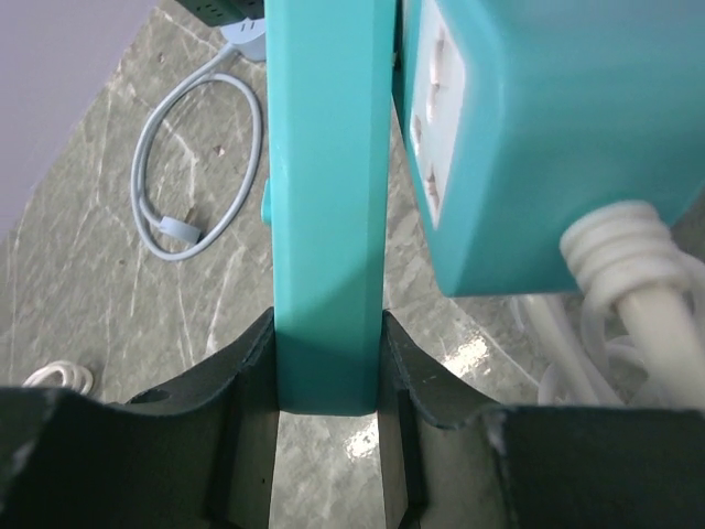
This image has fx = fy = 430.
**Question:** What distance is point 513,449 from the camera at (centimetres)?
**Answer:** 3.5 cm or so.

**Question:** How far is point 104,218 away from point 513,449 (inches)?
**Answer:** I'd say 23.0 in.

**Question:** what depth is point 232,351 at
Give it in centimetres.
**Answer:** Roughly 10.2 cm.

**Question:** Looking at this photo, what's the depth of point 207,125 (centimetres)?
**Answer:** It's roughly 44.6 cm from the lens.

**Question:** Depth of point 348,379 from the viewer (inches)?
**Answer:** Looks like 5.0 in.

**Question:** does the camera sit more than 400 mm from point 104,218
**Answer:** yes

